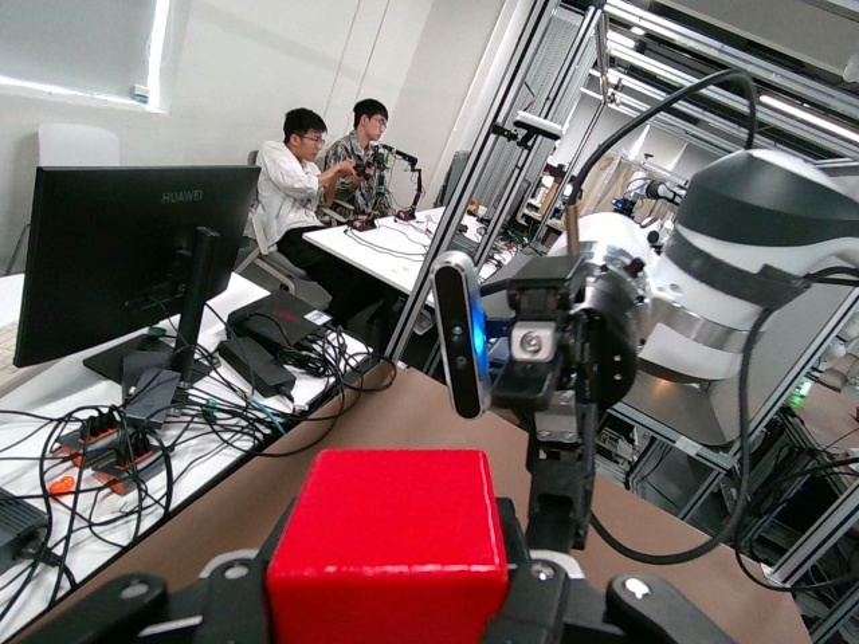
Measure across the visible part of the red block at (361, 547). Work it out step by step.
Actual size ≈ 4.8 cm
Edge pixels: (278, 547), (502, 547)
Size in the image = 502 − 278 = 224 px
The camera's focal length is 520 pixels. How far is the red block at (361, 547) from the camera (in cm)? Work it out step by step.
Depth = focal length × actual size ÷ size in the image = 520 × 4.8 ÷ 224 = 11.1 cm
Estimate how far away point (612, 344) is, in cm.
31.1
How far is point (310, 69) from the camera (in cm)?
346.0
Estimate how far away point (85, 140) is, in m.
2.26
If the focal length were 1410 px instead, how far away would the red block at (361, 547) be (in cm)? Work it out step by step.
Depth = focal length × actual size ÷ size in the image = 1410 × 4.8 ÷ 224 = 30.2 cm
